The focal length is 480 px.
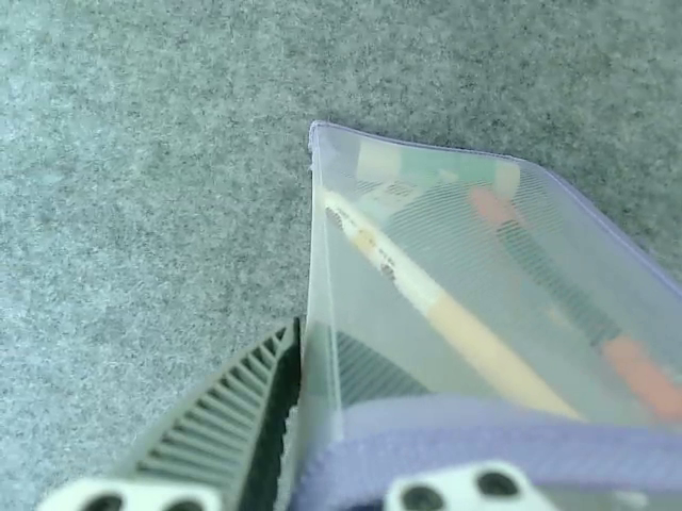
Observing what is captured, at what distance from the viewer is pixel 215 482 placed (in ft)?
0.25

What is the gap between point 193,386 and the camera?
0.27 meters

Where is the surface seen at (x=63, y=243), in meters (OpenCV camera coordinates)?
(-0.147, -0.007, 0.258)

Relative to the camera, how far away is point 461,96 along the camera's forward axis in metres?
0.26

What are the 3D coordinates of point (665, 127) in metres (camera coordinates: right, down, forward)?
(0.182, -0.072, 0.269)

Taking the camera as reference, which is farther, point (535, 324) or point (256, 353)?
point (535, 324)

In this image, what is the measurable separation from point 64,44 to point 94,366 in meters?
0.17

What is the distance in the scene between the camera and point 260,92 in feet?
0.84

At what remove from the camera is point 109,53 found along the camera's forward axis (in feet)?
0.83

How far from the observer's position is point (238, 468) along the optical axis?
0.08 metres

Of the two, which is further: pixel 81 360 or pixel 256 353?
pixel 81 360

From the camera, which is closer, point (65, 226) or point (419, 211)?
point (419, 211)

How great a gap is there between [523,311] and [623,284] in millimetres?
66

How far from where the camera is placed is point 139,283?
10.30 inches

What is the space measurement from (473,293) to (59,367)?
22.2 cm

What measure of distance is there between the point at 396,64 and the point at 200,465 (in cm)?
23.4

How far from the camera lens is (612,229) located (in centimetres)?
27.2

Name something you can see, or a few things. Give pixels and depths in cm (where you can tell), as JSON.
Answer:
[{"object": "pouch", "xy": [469, 289], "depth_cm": 21.0}, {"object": "yellow pencil", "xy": [448, 313]}]
